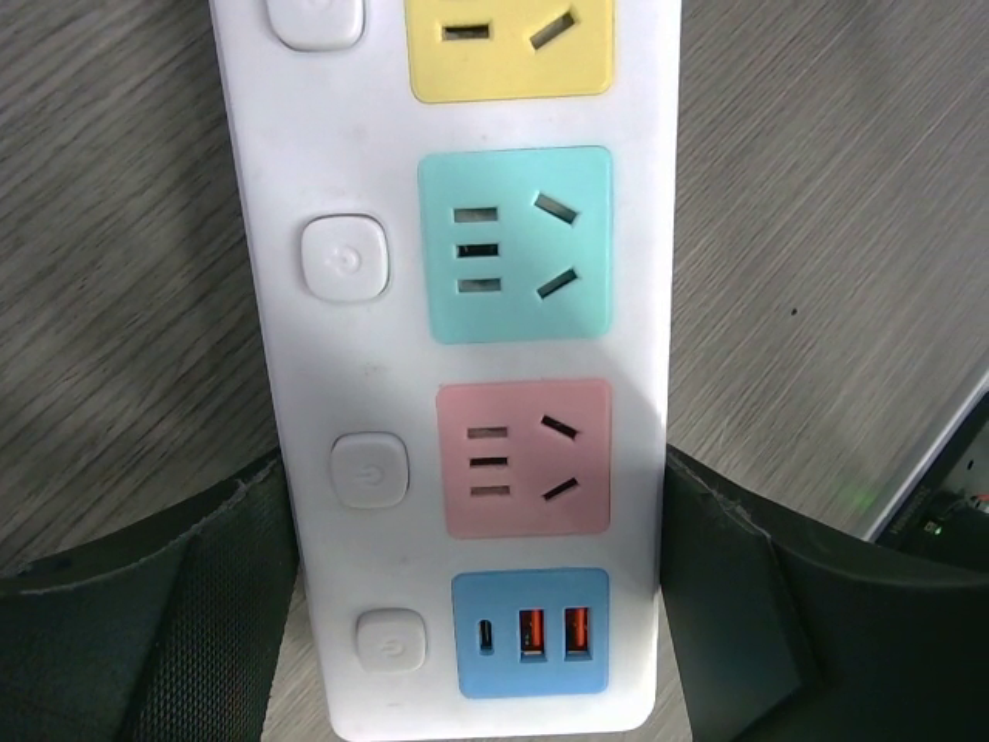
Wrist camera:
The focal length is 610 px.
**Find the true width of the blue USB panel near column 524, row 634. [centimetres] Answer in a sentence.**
The real-world width of the blue USB panel near column 524, row 634 is close to 3.2 cm.

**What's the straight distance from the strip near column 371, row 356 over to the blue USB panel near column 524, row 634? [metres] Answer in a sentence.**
In the real scene, the strip near column 371, row 356 and the blue USB panel near column 524, row 634 are separated by 0.068 m, point to point.

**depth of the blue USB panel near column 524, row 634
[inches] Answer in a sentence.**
In camera coordinates, the blue USB panel near column 524, row 634 has a depth of 5.1 in.

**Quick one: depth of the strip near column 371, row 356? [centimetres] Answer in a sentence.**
The strip near column 371, row 356 has a depth from the camera of 11.2 cm.

